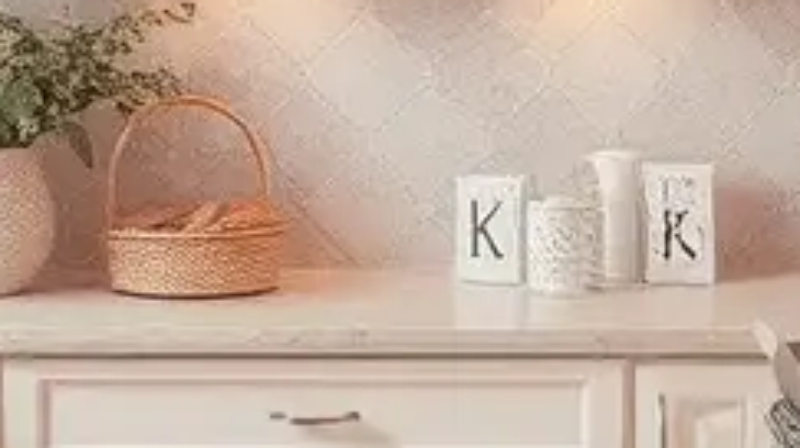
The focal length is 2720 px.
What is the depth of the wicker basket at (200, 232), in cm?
416.4
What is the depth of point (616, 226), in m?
4.277
